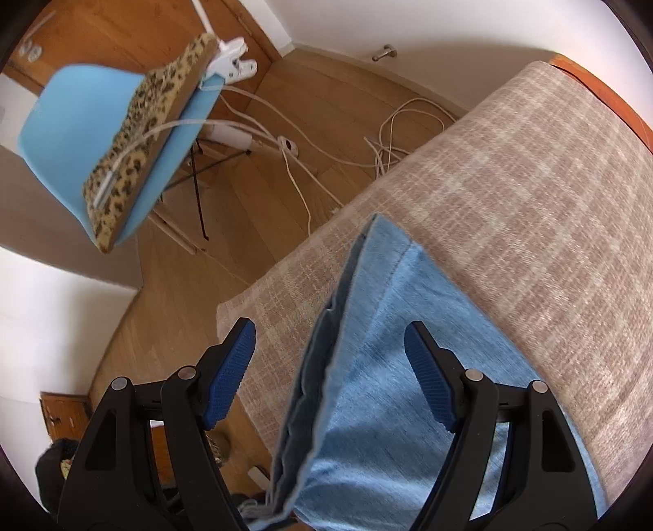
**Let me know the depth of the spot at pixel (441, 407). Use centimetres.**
Maybe 6.6 cm.

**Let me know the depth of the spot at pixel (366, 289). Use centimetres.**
Maybe 16.3 cm.

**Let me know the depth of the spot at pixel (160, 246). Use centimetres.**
Maybe 98.5 cm.

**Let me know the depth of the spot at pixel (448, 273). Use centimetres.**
Maybe 16.6 cm.

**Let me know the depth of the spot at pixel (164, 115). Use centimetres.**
Maybe 25.4 cm.

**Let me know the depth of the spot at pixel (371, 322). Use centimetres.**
Maybe 16.1 cm.

